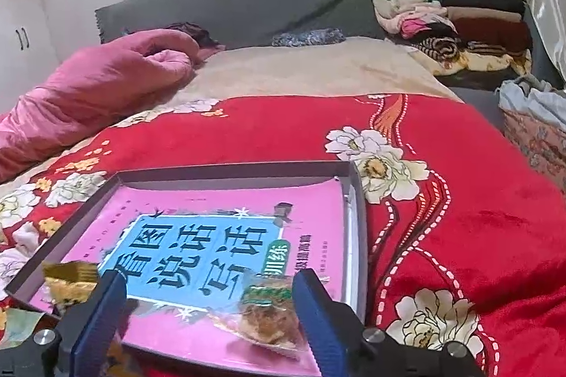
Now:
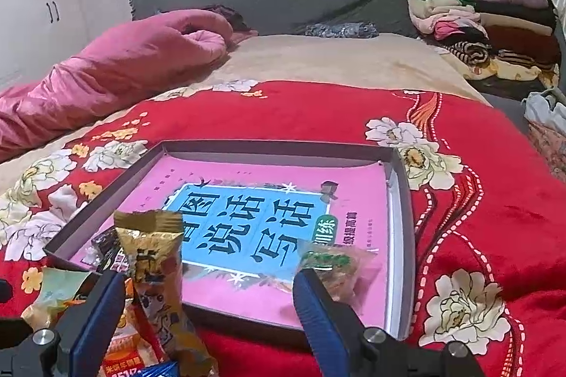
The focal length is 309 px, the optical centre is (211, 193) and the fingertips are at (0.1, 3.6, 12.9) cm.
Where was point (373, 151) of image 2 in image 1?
[328, 166]
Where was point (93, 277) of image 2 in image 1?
[47, 318]
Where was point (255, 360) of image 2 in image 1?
out of view
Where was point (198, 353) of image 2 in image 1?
out of view
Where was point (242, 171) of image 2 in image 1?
[196, 198]
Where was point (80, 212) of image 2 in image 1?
[38, 251]
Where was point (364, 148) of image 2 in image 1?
[319, 164]
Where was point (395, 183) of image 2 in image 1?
[353, 199]
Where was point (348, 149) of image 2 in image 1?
[304, 166]
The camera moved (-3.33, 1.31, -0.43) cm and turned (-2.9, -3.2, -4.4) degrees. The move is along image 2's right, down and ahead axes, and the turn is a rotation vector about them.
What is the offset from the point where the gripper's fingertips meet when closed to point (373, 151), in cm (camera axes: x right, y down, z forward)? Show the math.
In image 1: (328, 166)
Lens distortion: too large to triangulate
Depth by eye ≈ 29.6 cm
Right of the camera ≈ 17.3 cm
Down from the camera ≈ -4.6 cm
Offset = (right, down, depth) - fingertips = (17.3, -4.6, 29.6) - (0.1, 3.6, 12.9) = (17.2, -8.2, 16.7) cm
Would closing now pinch that exact spot? no
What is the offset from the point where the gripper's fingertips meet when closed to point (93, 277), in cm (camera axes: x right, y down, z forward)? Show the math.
In image 1: (47, 318)
Lens distortion: too large to triangulate
Depth by eye ≈ 21.6 cm
Right of the camera ≈ -8.9 cm
Down from the camera ≈ 6.3 cm
Offset = (right, down, depth) - fingertips = (-8.9, 6.3, 21.6) - (0.1, 3.6, 12.9) = (-9.0, 2.7, 8.7) cm
Would closing now pinch that exact spot? no
